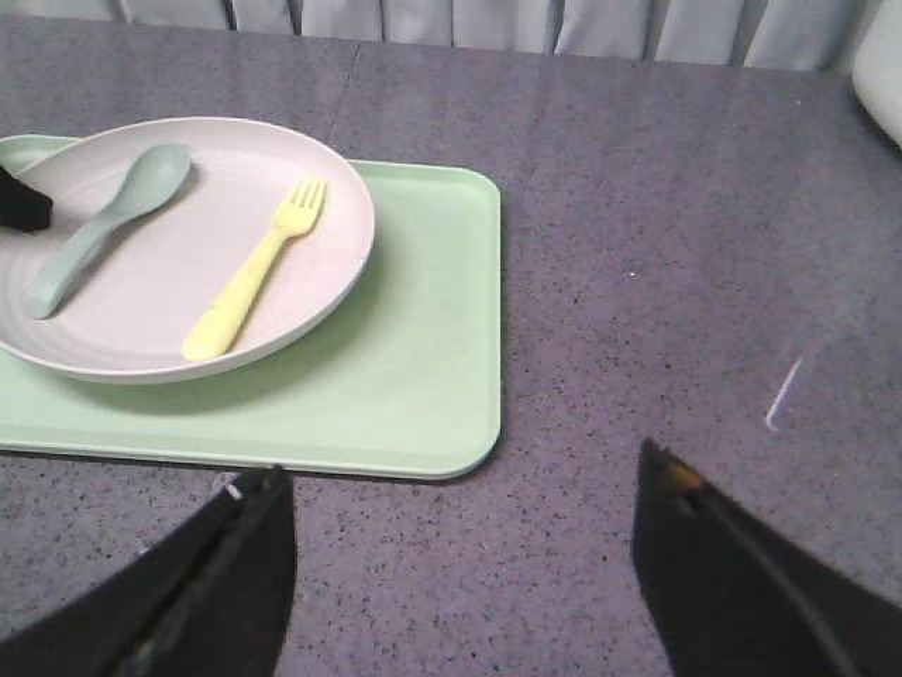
how far is the light-green tray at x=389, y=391 in front of gripper along the direction its pointing
I need it in cm. Return JSON.
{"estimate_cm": 23.8}
how far ahead along the gripper direction is the grey-green spoon
I need it in cm. Return JSON.
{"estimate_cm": 38.8}
how far is the fork in front of gripper along the direction its pointing
I need it in cm. Return JSON.
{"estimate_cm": 26.5}
left or right to line up w/ the fork? Return JSON.
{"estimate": "left"}
sideways move needed to align with the grey-green spoon in cm? Return JSON. Positive means right.
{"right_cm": -20.4}
Follow the gripper's pointing line: does it get within 4 cm of the light-green tray? Return JSON.
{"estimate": false}
